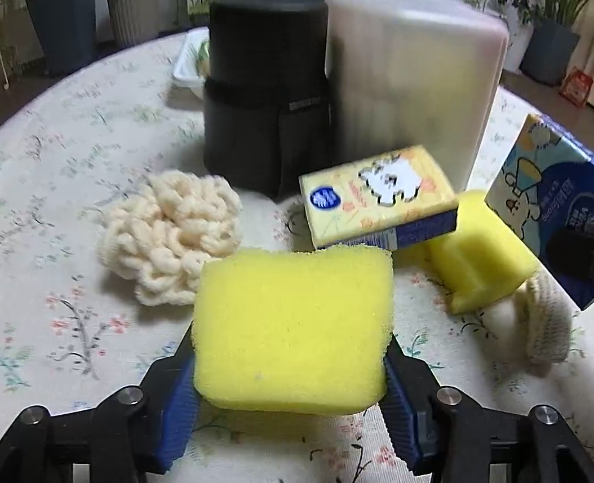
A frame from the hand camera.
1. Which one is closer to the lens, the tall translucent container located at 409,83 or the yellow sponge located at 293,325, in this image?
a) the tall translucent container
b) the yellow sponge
b
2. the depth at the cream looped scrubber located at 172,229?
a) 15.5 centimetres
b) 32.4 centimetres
a
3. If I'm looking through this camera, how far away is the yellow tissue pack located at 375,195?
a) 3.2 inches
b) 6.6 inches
b
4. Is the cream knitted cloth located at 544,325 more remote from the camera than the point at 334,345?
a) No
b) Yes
b
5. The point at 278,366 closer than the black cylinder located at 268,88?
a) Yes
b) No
a
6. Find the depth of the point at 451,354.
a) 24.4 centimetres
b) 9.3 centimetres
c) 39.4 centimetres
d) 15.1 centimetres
d
